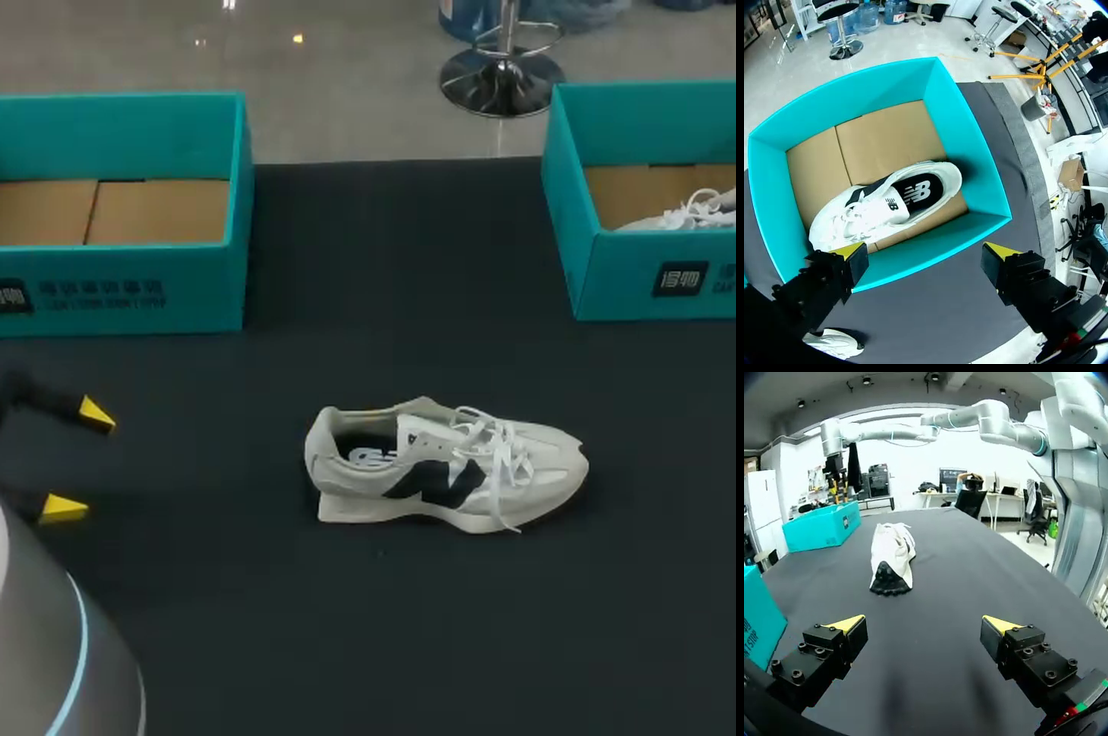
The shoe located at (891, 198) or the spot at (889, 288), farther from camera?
The spot at (889, 288).
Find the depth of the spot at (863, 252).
3.8 inches.
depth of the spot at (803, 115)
7.9 inches.
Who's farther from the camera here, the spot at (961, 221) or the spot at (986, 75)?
The spot at (986, 75).
